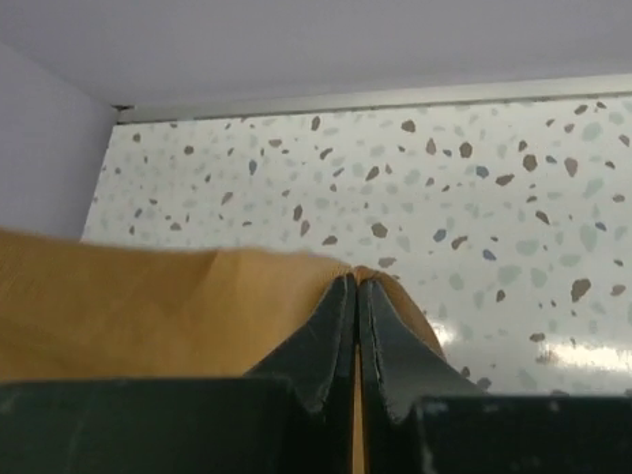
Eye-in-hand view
Work out how far the point at (474,106) is from the camera's viewpoint. about 584 mm
Work out how far the point at (346,305) is from the camera's viewpoint. about 116 mm
Work out how far the point at (298,27) is from the camera's viewpoint. about 577 mm
Work out how far the point at (410,108) is from the camera's viewpoint. about 624 mm
Work out how far the point at (629,81) is from the camera's viewpoint. about 510 mm
